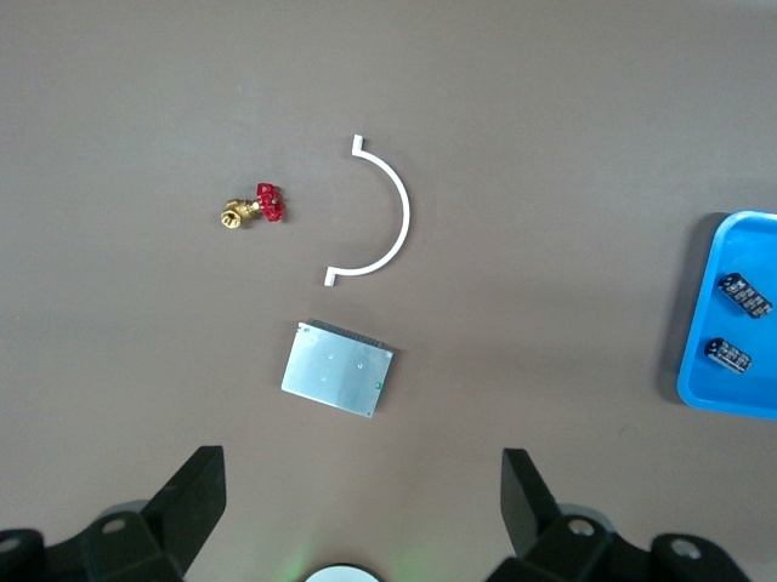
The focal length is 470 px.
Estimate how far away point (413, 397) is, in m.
0.669
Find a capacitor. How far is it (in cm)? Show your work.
Location: (719, 351)
Endpoints: (707, 342), (747, 368)
Apparent size = √((747 - 707)² + (368 - 342)²) = 48 px
Physical size ≈ 6.3 cm
Distance = focal length · physical size / apparent size = 470 · 6.3 / 48 = 61.7 cm
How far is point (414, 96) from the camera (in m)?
0.601
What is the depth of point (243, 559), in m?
0.726
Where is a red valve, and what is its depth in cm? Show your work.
Location: (271, 200)
Endpoints: (264, 183), (277, 221)
Apparent size = √((277 - 264)² + (221 - 183)²) = 40 px
Physical size ≈ 5.0 cm
Distance = focal length · physical size / apparent size = 470 · 5.0 / 40 = 58.8 cm
